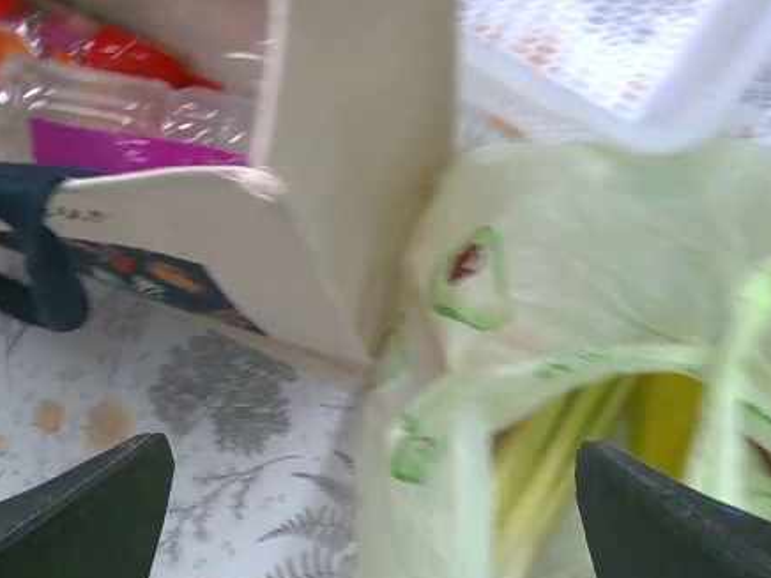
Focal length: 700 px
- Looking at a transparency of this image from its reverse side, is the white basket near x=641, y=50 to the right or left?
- Left
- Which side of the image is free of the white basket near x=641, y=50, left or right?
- Left
